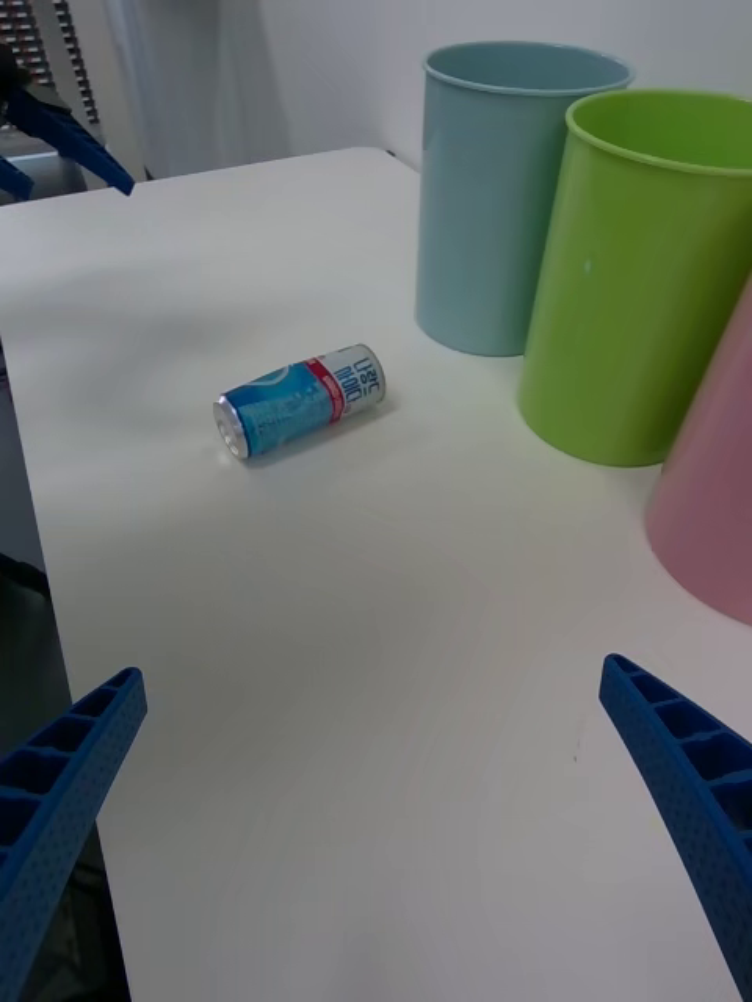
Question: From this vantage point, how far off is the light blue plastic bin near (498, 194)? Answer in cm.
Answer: 47.2 cm

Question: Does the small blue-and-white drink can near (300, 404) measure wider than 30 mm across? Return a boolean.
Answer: True

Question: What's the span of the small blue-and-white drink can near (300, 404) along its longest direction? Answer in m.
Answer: 0.139 m

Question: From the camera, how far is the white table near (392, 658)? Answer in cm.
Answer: 36.6 cm

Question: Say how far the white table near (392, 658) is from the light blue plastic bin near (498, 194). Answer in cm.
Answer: 35.8 cm

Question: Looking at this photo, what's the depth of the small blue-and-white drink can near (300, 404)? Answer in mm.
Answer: 465 mm

